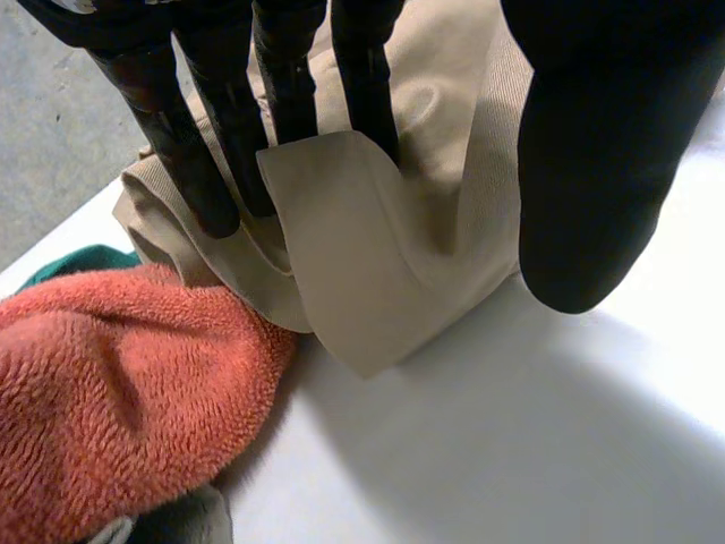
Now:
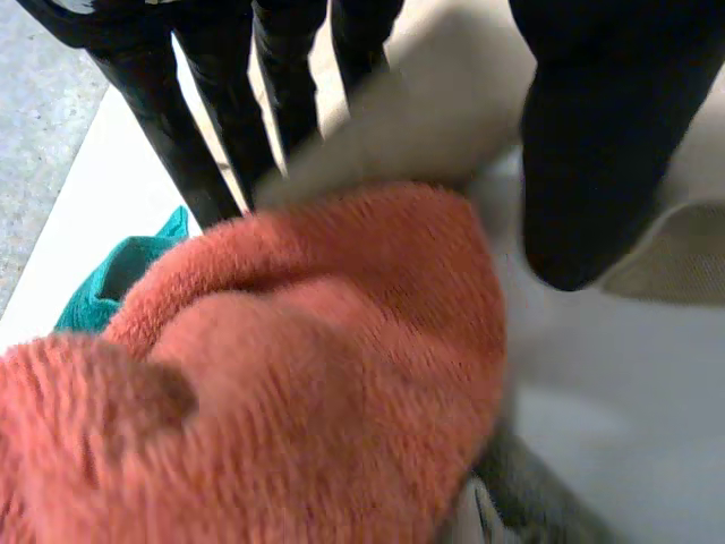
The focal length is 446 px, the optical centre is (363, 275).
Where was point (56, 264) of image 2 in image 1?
[69, 241]
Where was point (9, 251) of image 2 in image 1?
[42, 216]
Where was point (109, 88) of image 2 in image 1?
hidden
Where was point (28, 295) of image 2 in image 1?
[36, 257]
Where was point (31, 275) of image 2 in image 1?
[47, 242]
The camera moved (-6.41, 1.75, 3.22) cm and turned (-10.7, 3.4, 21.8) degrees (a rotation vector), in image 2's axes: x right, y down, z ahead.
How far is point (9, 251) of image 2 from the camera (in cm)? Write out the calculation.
In image 1: (42, 216)
Lens distortion: small
With the camera's turn undone = (42, 216) rotated by (10.7, -3.4, -21.8) degrees = (-21, 265)
Parallax in x = -21 - 9 = -30 px
Pixels from centre = -21 - 363 = -384 px
Depth = (focal length * move right - pixels from centre * move ahead) / parallax = (446 * (-6.41) - (-384) * 3.22) / (-30) = (-2858.86 - (-1236.48)) / (-30) = -1622.38 / (-30) = 54.1 cm
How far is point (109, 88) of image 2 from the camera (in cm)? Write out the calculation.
In image 1: hidden, so can't triangulate
Estimated depth ≈ 56.5 cm
